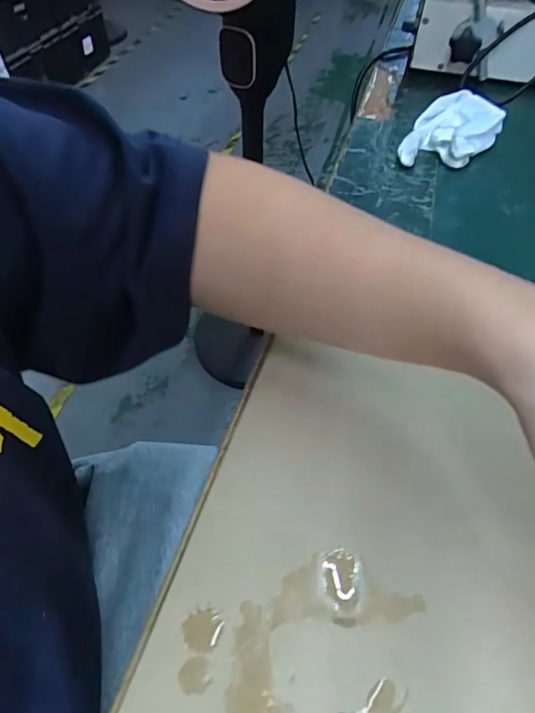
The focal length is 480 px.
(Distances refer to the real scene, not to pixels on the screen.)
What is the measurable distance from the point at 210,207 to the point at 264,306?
5.6 centimetres

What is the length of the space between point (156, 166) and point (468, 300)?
0.541ft

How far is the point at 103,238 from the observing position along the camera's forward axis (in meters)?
0.224

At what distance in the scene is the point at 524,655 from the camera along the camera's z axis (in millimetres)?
199

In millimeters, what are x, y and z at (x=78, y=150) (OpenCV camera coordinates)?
(-86, -94, 217)

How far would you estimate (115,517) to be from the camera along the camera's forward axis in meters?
0.399

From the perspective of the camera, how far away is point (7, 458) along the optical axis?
229 millimetres

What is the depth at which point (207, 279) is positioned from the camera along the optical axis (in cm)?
24.6

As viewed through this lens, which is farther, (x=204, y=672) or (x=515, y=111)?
(x=515, y=111)

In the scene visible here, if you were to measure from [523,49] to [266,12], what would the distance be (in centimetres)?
33.4

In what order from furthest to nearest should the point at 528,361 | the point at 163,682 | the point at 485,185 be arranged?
the point at 485,185, the point at 163,682, the point at 528,361

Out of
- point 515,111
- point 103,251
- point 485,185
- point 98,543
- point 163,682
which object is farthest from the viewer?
point 515,111

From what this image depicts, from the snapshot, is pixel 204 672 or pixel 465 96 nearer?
pixel 204 672

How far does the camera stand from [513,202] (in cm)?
41.2

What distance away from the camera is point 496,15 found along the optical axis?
1.656 ft

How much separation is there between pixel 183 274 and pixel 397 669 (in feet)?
0.668

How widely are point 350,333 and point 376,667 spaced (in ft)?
0.465

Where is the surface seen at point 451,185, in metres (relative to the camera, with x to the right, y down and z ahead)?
(0.167, -0.155, 0.432)

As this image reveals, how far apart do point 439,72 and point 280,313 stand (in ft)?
1.550

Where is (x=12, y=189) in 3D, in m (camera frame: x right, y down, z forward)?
(-0.100, -0.066, 0.187)

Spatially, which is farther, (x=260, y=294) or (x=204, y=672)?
(x=260, y=294)

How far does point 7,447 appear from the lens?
22.8 centimetres

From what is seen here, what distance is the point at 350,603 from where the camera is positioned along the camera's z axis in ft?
0.692
